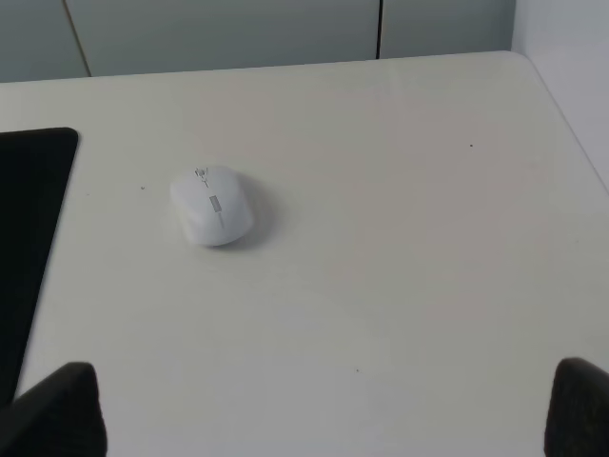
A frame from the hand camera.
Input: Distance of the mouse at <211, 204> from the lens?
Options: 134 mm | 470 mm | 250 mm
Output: 470 mm
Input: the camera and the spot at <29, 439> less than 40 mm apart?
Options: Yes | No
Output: No
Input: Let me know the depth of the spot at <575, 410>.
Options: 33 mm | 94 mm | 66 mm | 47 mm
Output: 94 mm
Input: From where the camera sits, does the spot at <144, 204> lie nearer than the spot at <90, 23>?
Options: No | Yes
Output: Yes
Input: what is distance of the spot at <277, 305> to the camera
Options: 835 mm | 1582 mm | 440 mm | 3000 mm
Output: 440 mm
